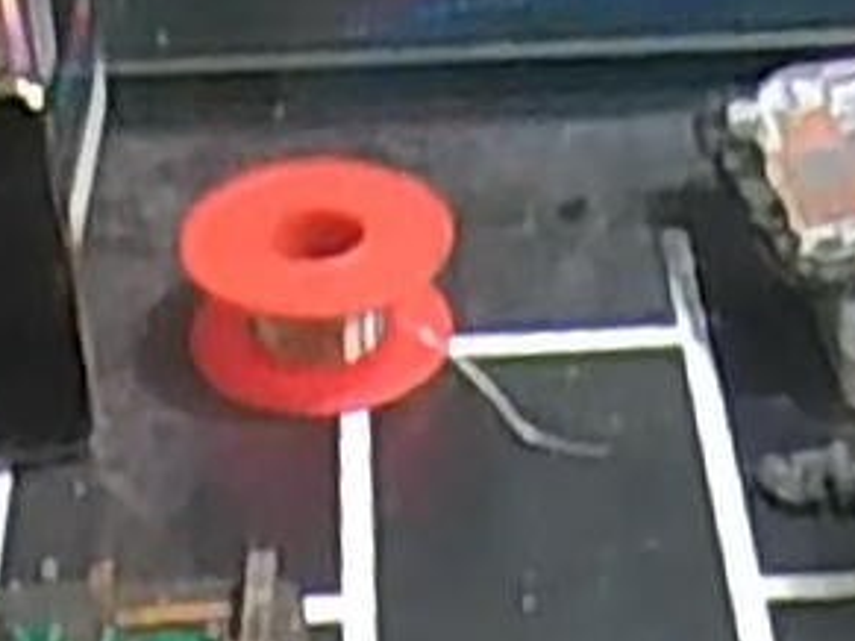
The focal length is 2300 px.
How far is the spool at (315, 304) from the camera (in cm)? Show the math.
Endpoints: (177, 249), (453, 249)
Physical span ≈ 5.6 cm
Span in pixels = 453 - 177 = 276 px
Depth = focal length · physical span / span in pixels = 2300 · 5.6 / 276 = 46.7 cm
